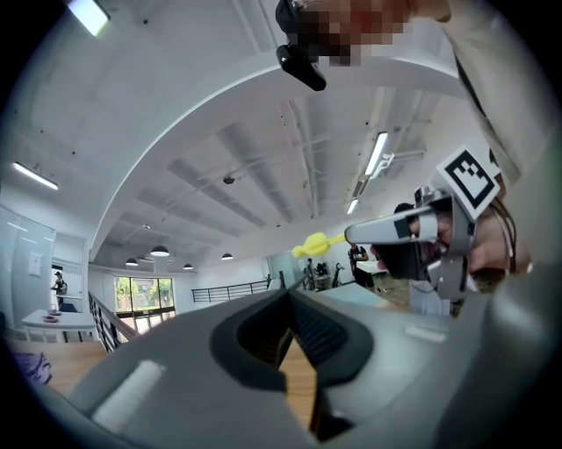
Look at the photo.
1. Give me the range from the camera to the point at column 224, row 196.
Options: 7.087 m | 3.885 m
3.885 m
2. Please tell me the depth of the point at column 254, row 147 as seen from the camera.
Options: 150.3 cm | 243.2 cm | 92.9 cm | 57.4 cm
243.2 cm
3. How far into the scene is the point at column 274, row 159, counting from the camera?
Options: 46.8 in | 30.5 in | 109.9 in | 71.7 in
109.9 in
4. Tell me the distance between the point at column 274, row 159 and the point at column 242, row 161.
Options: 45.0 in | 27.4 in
27.4 in
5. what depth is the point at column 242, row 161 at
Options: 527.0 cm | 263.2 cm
263.2 cm
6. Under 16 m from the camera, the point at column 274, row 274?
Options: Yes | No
Yes
